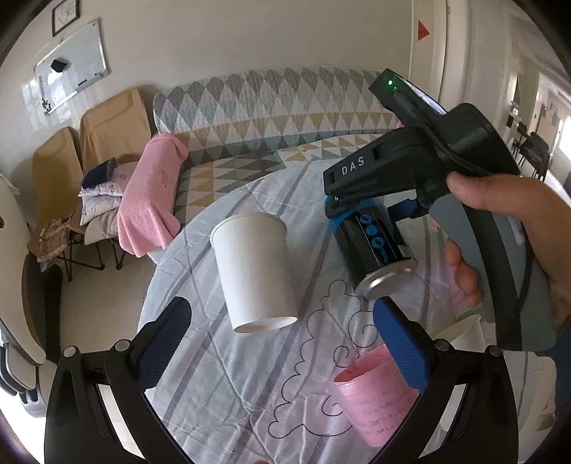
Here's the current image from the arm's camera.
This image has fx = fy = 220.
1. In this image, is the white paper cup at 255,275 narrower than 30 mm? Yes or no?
no
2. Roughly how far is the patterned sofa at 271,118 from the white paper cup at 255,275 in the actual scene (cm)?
Around 109.1 cm.
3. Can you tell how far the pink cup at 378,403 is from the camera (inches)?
It's 3.7 in away.
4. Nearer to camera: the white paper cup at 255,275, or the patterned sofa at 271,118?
Closer: the white paper cup
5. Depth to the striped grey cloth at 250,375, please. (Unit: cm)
It's about 15.4 cm away.
